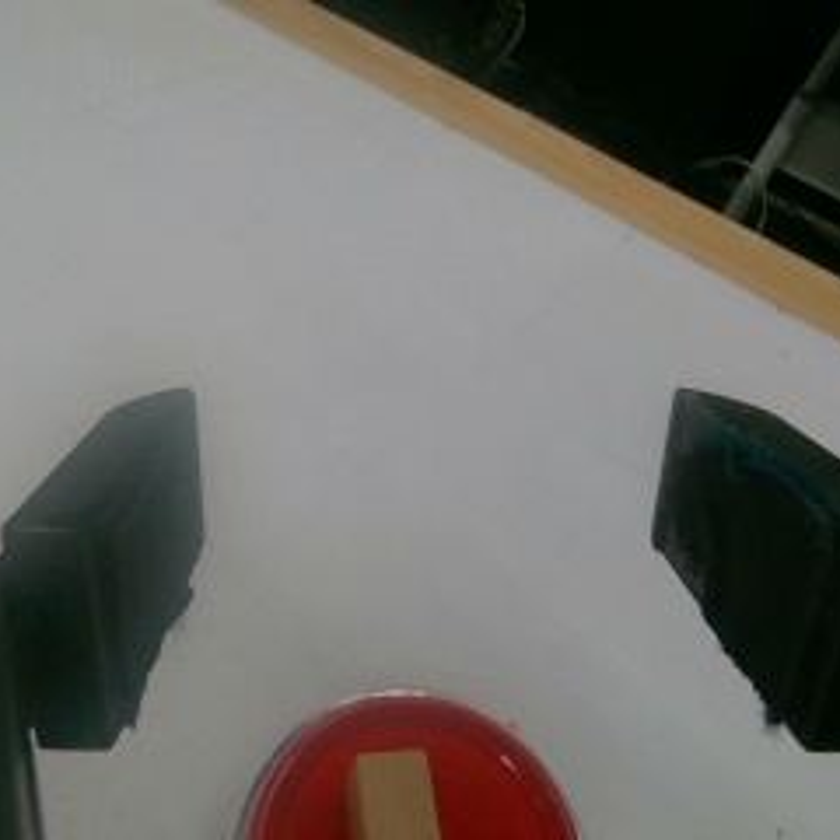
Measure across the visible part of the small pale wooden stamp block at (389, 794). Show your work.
Actual span ≈ 1.7 cm
Endpoints: (348, 794), (432, 794)
Apparent span = 432 - 348 = 84 px
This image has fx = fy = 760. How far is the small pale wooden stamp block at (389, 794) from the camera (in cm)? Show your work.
Distance from the camera = focal length × actual span / apparent span = 760 × 1.7 / 84 = 15.4 cm
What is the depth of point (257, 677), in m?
0.20
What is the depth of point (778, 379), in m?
0.33
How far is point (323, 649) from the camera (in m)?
0.21
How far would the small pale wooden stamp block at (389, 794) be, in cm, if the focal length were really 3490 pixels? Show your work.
Distance from the camera = focal length × actual span / apparent span = 3490 × 1.7 / 84 = 70.6 cm
